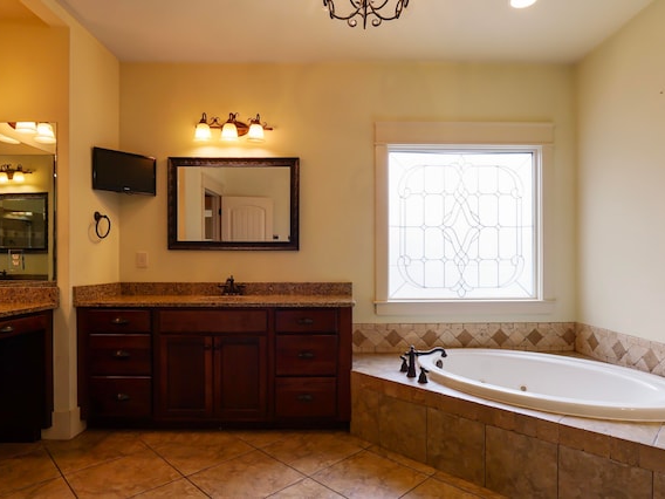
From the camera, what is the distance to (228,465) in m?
2.02

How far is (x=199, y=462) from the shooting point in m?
2.06

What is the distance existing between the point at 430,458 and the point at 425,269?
1326 millimetres

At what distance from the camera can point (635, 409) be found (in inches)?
62.6

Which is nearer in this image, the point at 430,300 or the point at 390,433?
the point at 390,433

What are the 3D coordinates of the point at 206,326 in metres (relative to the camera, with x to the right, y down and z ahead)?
(-0.79, 0.49, 2.38)

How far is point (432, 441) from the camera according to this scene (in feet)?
6.51

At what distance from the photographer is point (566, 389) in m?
2.36

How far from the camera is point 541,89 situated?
280 centimetres

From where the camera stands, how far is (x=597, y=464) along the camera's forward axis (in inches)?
58.9

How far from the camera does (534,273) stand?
9.39 ft

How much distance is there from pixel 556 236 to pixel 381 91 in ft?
5.67

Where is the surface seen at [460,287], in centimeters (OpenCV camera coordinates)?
(100, 30, 287)

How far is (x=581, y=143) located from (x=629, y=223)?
764 millimetres

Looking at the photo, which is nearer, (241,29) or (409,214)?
(241,29)

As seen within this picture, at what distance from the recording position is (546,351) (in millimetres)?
2753

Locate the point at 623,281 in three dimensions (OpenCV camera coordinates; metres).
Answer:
(1.88, 0.21, 2.36)

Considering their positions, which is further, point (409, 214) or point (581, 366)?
point (409, 214)

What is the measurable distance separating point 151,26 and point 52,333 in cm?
203

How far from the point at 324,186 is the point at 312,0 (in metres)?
1.18

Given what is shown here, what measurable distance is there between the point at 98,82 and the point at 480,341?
3313mm
